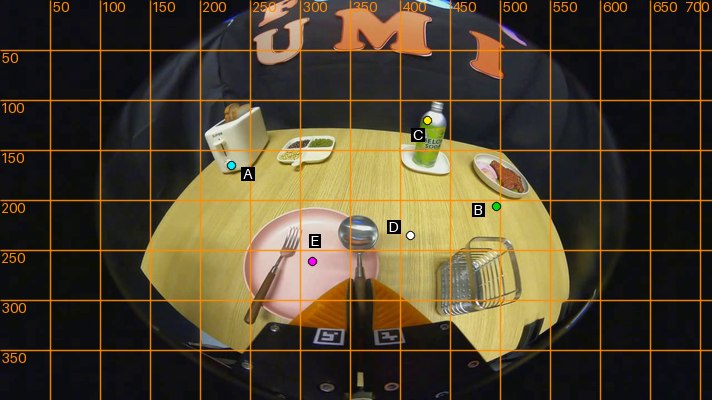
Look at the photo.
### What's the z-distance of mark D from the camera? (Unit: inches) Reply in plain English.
Along the camera's viewing axis, mark D is 11.6 in out.

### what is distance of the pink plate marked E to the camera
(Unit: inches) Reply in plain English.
Along the camera's viewing axis, the pink plate marked E is 10.0 in out.

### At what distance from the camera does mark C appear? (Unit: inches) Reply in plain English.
Relative to the camera, mark C sits at a depth of 13.4 in.

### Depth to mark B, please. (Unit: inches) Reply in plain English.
The camera is separated from mark B by 13.5 in.

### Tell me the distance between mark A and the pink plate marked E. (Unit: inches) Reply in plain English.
Mark A and the pink plate marked E sit about 15.1 in from each other.

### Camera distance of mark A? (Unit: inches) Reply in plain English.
Along the camera's viewing axis, mark A is 15.5 in out.

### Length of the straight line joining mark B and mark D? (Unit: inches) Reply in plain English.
Measured in 3D, the distance from mark B to mark D is 9.7 in.

